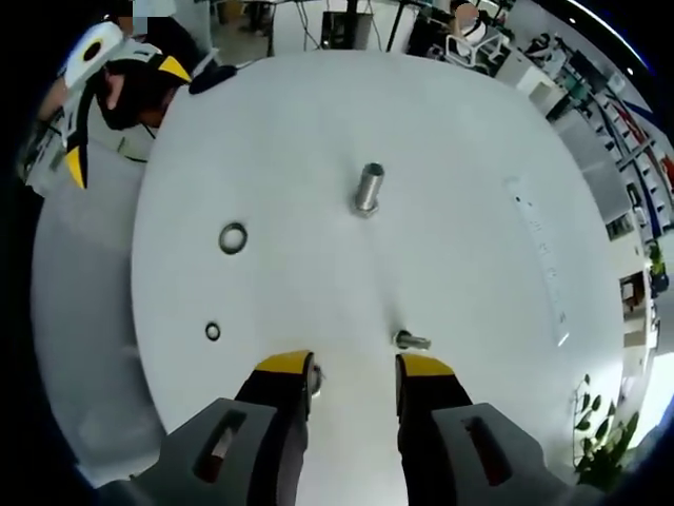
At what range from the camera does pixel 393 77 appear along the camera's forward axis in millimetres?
342

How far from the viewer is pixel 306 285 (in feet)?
0.69

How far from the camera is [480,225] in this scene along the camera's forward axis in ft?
0.84

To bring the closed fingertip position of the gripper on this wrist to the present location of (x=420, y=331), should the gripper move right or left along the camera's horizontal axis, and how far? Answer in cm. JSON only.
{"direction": "right", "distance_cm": 7.2}

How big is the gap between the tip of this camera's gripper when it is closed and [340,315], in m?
0.08

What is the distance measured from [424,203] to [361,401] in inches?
8.99

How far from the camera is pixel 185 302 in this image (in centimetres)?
19.0

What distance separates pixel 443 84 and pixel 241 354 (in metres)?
0.62

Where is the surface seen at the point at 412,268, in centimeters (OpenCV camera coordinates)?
(7.0, 1.1, 22.7)

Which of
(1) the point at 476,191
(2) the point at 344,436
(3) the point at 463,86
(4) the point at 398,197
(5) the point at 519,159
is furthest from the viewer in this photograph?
(3) the point at 463,86

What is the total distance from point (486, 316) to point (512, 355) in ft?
0.25

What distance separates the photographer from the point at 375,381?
19.1 cm

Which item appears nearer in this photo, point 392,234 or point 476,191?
point 392,234

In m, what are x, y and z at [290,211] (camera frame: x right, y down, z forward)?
(-0.059, -0.049, 0.230)

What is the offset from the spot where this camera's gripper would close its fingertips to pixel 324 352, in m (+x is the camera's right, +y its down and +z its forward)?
(-0.023, 0.027, 0.069)

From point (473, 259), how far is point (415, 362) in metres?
0.20

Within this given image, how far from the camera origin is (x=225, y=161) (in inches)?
9.50

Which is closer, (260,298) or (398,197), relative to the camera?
(260,298)

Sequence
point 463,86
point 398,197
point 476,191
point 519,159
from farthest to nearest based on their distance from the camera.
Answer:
point 463,86 → point 519,159 → point 476,191 → point 398,197

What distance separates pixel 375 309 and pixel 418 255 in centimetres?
7.5

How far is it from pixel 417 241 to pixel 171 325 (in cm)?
28.9

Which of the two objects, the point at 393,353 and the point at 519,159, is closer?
the point at 393,353

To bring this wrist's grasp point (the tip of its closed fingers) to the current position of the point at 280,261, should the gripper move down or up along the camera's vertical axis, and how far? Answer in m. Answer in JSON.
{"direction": "up", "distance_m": 0.057}

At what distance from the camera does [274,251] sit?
0.709 ft

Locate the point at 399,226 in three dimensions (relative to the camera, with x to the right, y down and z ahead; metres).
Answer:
(0.060, -0.035, 0.239)

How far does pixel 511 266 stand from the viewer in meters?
0.24

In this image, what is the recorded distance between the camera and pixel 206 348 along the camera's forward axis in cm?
18.0
